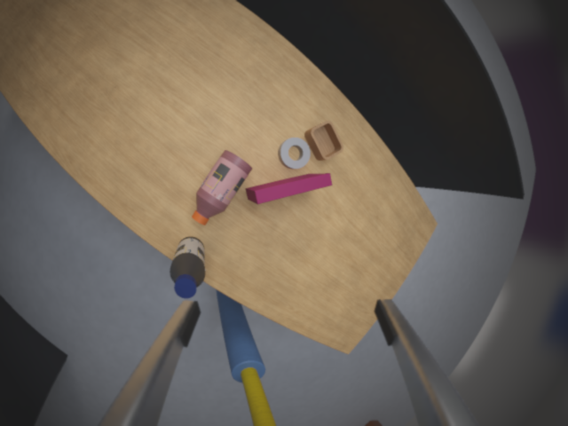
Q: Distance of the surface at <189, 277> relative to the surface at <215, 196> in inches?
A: 5.8 in
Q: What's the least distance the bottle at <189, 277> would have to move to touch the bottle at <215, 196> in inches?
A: 1.4 in
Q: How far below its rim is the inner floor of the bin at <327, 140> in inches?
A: 1.1 in
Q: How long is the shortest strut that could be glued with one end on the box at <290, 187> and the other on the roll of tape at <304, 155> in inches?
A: 0.6 in
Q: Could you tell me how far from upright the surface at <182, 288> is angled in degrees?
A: 90°
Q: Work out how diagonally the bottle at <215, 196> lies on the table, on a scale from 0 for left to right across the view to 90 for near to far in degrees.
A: 55°
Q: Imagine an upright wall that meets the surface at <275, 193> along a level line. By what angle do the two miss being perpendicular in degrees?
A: 0°
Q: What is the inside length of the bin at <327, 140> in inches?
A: 2.5 in
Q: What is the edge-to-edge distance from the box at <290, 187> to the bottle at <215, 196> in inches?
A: 0.6 in
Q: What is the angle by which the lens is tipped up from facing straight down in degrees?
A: 21°
